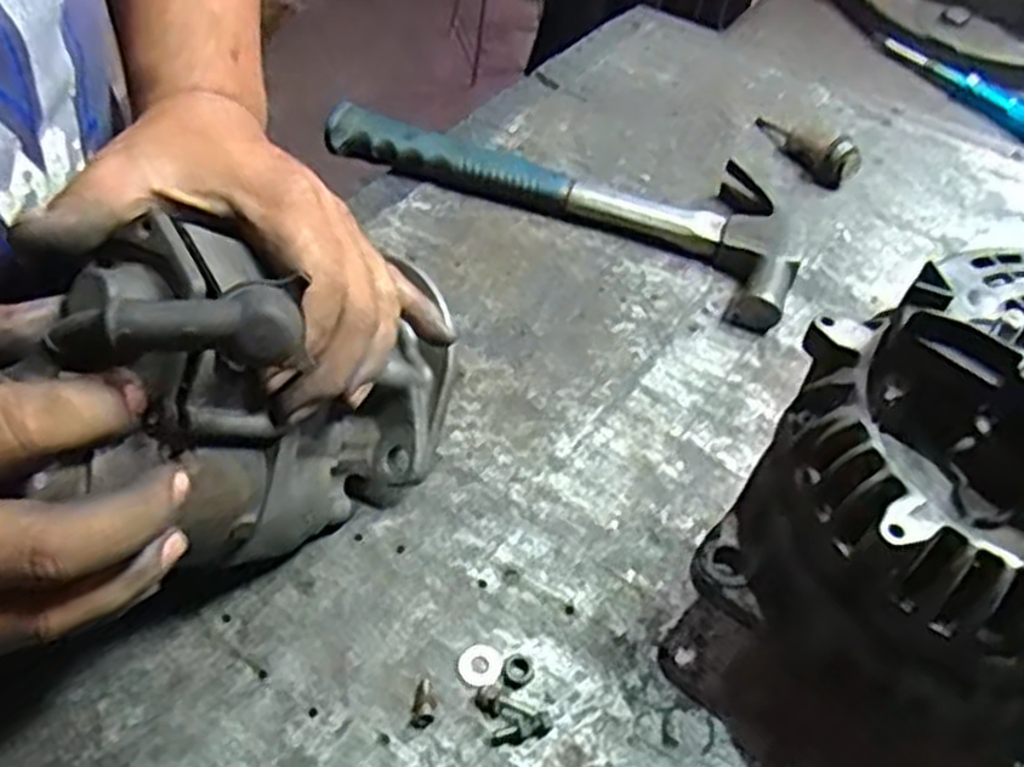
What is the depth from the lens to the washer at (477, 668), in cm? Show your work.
Edges: (456, 665), (503, 665)
Real span parallel to the image plane ≈ 2.1 cm
Span in pixels = 503 − 456 = 47 px
Focal length ≈ 900 px
Depth = focal length × real span ÷ span in pixels = 900 × 2.1 ÷ 47 = 40.2 cm
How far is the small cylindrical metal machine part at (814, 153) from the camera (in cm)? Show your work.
Edges: (757, 117), (835, 190)
Real span parallel to the image plane ≈ 8.0 cm
Span in pixels = √((835 − 757)² + (190 − 117)²) = 107 px
Depth = focal length × real span ÷ span in pixels = 900 × 8.0 ÷ 107 = 67.3 cm
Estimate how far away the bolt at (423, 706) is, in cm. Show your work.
Edges: (427, 678), (420, 729)
Real span parallel to the image plane ≈ 2.2 cm
Span in pixels = √((427 − 420)² + (729 − 678)²) = 51 px
Depth = focal length × real span ÷ span in pixels = 900 × 2.2 ÷ 51 = 38.8 cm
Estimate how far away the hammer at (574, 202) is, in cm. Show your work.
Edges: (340, 102), (788, 292)
Real span parallel to the image plane ≈ 33.3 cm
Span in pixels = √((788 − 340)² + (292 − 102)²) = 487 px
Depth = focal length × real span ÷ span in pixels = 900 × 33.3 ÷ 487 = 61.5 cm
